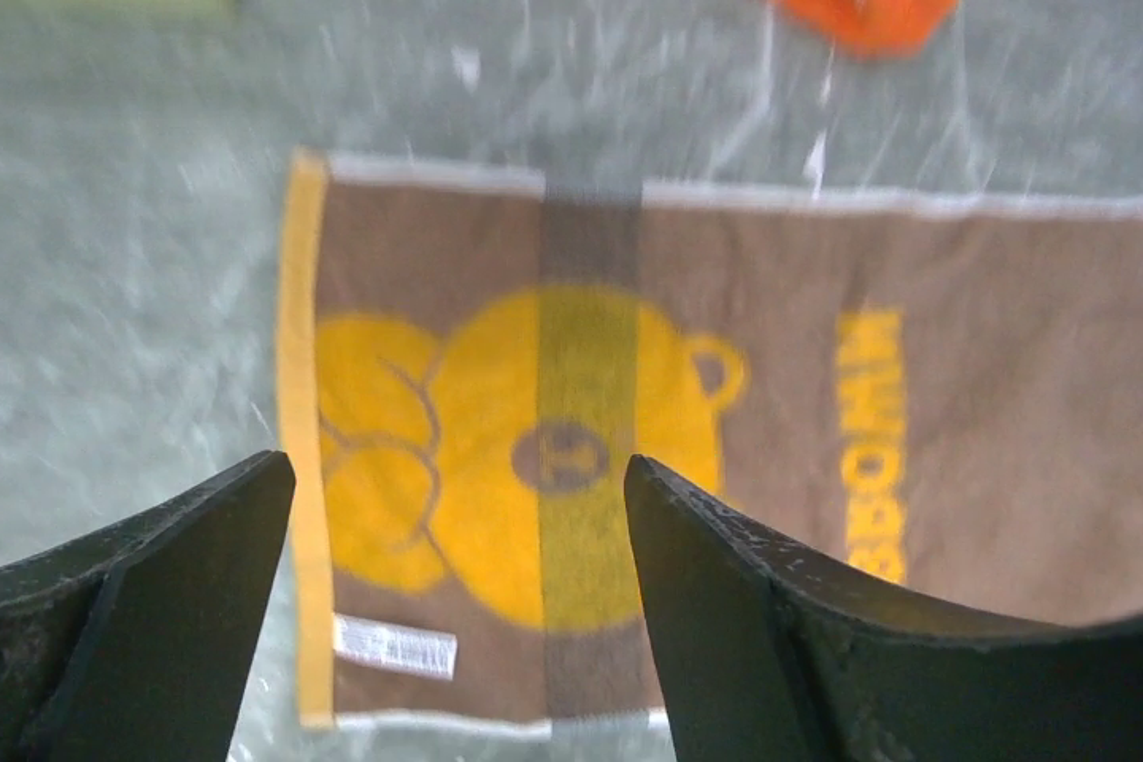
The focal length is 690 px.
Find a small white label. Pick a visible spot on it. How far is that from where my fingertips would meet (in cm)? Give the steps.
Where the fingertips would meet: at (455, 466), depth ≈ 14.9 cm
Small white label: at (396, 646), depth ≈ 30.4 cm
Forward = object depth − fingertip depth = 30.4 − 14.9 = 15.5 cm
Right of the fingertips ≈ -3.3 cm
Down from the fingertips ≈ 9.9 cm
Total distance = √(forward² + right² + down²) = √(15.5² + (-3.3)² + 9.9²) = 18.7 cm
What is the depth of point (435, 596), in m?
0.307
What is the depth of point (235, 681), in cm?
11.8
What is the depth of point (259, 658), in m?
0.295
